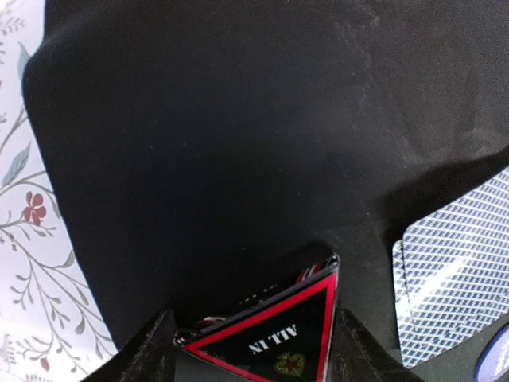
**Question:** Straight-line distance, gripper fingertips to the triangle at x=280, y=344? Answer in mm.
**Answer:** 14

